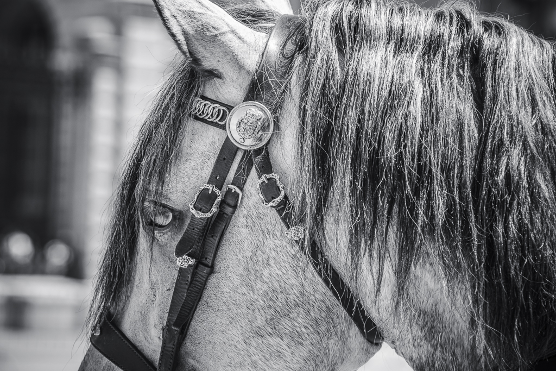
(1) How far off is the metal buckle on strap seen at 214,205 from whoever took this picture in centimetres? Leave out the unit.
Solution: 88.2
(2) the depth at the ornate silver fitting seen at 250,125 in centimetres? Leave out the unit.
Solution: 87.1
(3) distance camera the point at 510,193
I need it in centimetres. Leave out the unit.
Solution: 80.7
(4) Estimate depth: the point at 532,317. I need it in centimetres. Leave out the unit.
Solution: 81.4
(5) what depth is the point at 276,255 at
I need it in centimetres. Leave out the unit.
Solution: 87.2
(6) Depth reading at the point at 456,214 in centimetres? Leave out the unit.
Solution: 81.6
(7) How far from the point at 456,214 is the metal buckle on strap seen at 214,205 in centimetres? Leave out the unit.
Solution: 28.6
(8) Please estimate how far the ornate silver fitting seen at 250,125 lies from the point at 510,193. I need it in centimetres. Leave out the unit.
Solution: 31.0
